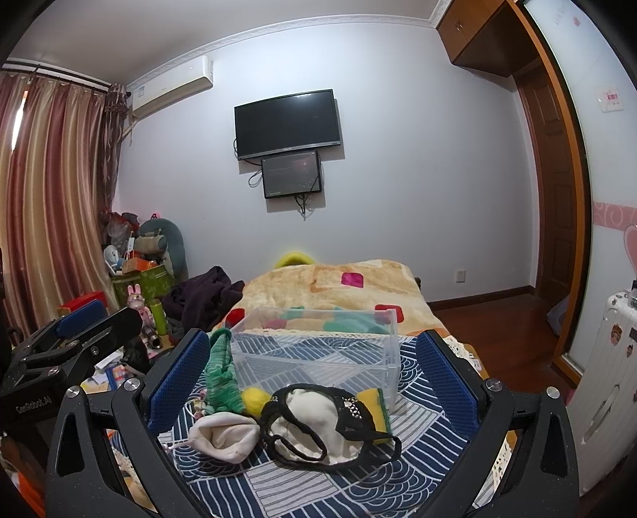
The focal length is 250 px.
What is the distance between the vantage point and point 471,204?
5.020 ft

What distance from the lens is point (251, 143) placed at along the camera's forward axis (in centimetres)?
152.8

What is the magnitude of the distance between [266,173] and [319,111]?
563 millimetres

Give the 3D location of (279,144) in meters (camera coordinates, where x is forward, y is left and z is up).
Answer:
(1.513, 0.213, 0.817)

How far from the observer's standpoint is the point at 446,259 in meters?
1.65

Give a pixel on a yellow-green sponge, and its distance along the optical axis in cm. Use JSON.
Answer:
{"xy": [376, 407], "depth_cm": 22.8}

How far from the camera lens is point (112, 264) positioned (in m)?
1.50

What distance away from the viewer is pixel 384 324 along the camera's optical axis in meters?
0.40

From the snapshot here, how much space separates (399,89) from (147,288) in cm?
228.9

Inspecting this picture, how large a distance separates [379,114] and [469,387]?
1.83 meters

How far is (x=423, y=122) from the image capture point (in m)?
1.44

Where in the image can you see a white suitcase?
(605, 379)

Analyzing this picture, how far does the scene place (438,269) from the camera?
1673 millimetres

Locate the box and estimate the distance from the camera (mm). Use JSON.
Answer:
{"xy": [319, 351], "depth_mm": 417}

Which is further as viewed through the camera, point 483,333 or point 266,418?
point 483,333

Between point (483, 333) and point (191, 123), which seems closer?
point (483, 333)

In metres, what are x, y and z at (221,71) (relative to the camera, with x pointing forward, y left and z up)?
(1.462, 0.744, 1.598)

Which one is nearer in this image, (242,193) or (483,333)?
(483,333)

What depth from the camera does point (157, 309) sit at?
1012 millimetres

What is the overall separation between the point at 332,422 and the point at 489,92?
8.009 ft
